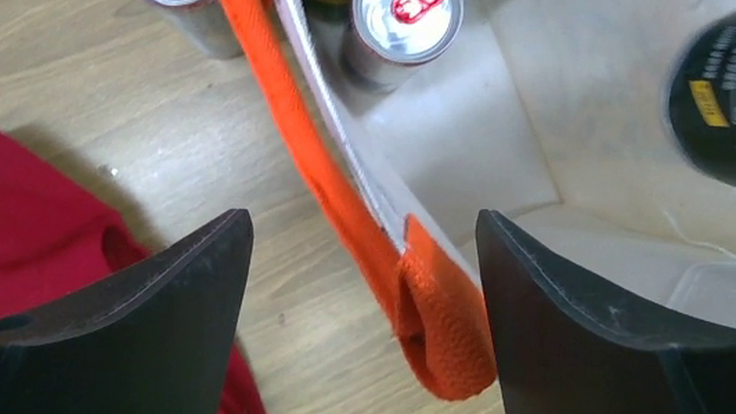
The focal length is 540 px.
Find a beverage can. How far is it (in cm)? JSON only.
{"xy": [407, 9], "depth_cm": 24.9}
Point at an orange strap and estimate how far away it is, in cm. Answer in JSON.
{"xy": [432, 303], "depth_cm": 12.9}
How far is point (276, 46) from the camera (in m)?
0.254
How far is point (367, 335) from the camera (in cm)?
38.1
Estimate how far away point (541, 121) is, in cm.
37.1
